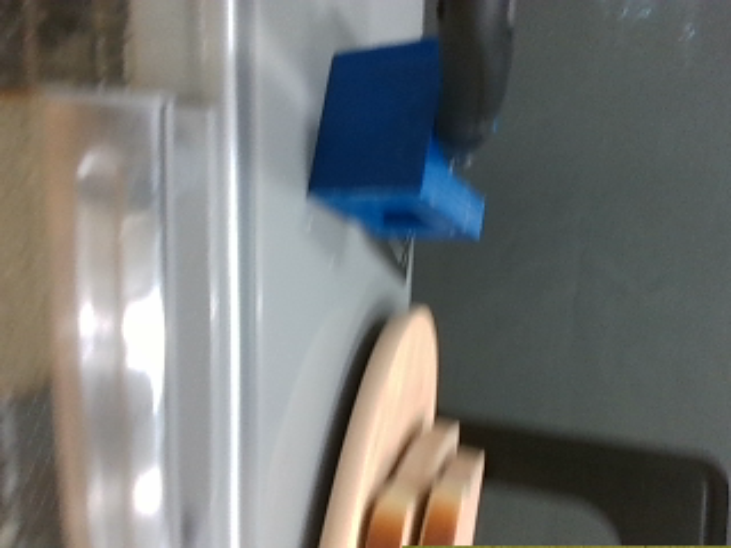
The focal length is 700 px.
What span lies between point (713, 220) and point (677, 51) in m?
0.11

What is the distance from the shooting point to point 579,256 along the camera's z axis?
47.2 cm

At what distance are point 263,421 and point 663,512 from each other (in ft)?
0.70

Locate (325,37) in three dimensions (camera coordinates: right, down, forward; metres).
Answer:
(-0.015, -0.071, 0.213)

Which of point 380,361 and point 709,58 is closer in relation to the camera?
point 380,361

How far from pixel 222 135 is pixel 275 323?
57 mm

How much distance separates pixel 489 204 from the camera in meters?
0.49

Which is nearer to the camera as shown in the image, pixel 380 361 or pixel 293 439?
pixel 293 439

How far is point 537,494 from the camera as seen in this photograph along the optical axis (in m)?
0.34

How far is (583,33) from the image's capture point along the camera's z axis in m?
0.46

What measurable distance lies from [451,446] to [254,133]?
17.4cm

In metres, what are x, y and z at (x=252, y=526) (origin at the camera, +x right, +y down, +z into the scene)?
(-0.036, 0.073, 0.202)

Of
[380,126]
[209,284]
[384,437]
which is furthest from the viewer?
[384,437]

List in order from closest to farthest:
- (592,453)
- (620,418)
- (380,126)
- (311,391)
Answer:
(380,126)
(311,391)
(592,453)
(620,418)

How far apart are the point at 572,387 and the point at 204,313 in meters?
0.37

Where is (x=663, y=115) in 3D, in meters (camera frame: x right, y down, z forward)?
(0.182, -0.099, 0.447)

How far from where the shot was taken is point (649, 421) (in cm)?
47.8

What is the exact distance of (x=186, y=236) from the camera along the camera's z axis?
0.17m

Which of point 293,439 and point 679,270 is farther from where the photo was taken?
point 679,270

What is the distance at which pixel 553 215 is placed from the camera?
47.4 cm

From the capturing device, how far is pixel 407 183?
192mm

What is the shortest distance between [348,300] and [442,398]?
287mm

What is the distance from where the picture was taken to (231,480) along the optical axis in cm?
19.1
